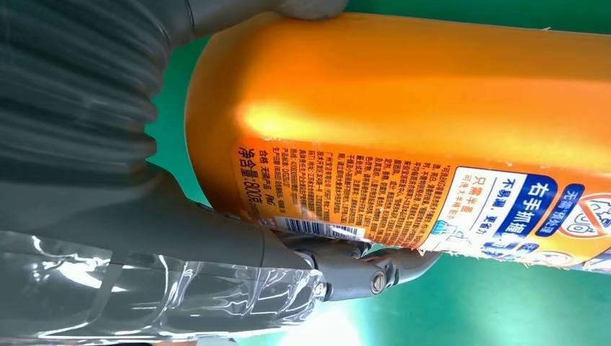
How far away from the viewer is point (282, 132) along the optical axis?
0.094 m

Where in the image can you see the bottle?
(403,108)

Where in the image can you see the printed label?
(403, 202)
